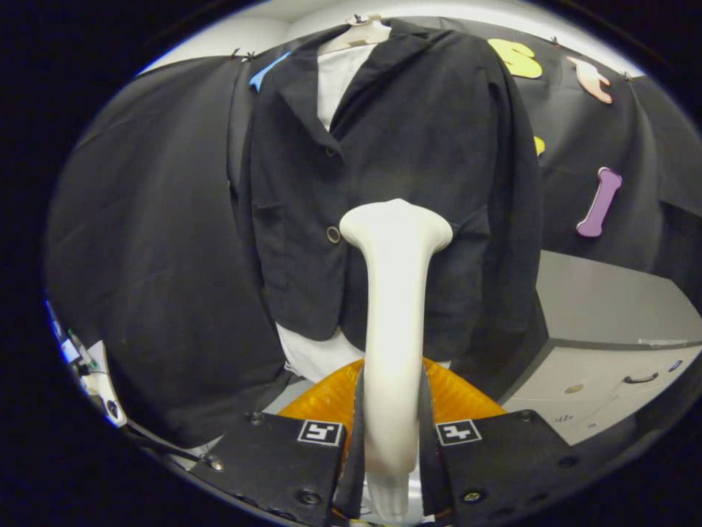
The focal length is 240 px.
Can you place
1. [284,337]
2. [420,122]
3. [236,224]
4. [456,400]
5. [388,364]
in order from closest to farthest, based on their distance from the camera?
1. [456,400]
2. [388,364]
3. [420,122]
4. [284,337]
5. [236,224]

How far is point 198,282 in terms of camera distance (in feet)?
2.819

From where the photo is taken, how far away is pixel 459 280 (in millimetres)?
253

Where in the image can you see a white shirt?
[336, 80]

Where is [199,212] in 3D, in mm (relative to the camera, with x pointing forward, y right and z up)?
(801, -645, 236)

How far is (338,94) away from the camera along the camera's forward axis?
0.799 feet

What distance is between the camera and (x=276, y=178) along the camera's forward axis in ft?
1.040

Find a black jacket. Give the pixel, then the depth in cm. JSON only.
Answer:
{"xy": [389, 146], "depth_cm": 23.5}

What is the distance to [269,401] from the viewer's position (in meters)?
1.102

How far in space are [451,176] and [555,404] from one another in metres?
0.460

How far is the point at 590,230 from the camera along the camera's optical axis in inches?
17.62

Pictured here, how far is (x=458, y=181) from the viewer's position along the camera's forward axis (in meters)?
0.220

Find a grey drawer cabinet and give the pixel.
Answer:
[608, 344]

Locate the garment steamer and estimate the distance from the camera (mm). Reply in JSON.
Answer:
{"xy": [395, 293], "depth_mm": 132}

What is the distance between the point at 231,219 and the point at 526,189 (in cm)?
106.6

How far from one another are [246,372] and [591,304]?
4.816 ft

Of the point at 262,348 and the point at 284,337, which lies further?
the point at 262,348

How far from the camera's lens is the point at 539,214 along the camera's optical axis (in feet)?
0.631

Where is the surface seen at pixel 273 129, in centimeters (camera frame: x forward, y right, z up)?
(28.9, -13.0, 22.9)

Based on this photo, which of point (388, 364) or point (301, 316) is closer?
point (388, 364)

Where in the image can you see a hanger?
(358, 33)

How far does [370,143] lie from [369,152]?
0.014 m
